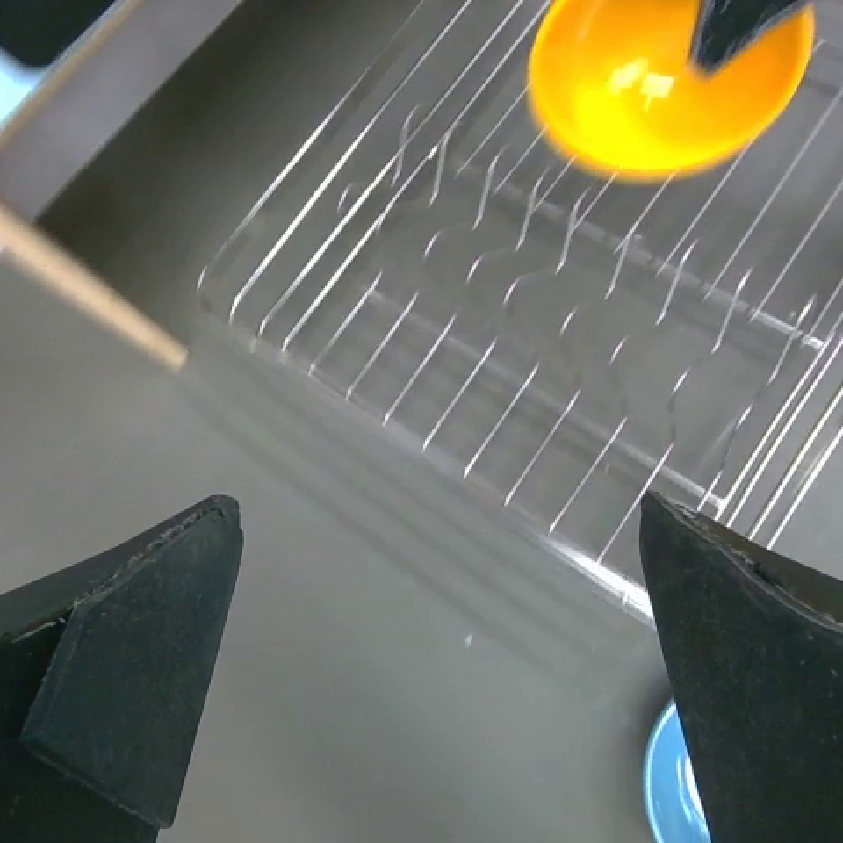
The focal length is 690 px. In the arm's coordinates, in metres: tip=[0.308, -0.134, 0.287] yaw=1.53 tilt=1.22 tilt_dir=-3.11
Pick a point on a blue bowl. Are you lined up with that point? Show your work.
Blue bowl: pixel (675, 812)
Going straight down, the gripper lands at: (534, 607)
Error right in the image: about 0.066 m
Error up in the image: about -0.101 m
Image right, in the arm's axes = (cos(yaw), sin(yaw)) = (cos(1.53), sin(1.53)) = (0.041, 0.999)
Image up, in the arm's axes = (-sin(yaw), cos(yaw)) = (-0.999, 0.041)
Move = error right * image right + error up * image up = 0.066 * (0.041, 0.999) + (-0.101) * (-0.999, 0.041) = (0.104, 0.062) m
New position = tip + move = (0.308, -0.134) + (0.104, 0.062) = (0.412, -0.072) m
Distance to move = sqrt(0.104^2 + 0.062^2) = 0.121 m
Lined up (within 0.02 m)? 0.121 >= 0.02, so no
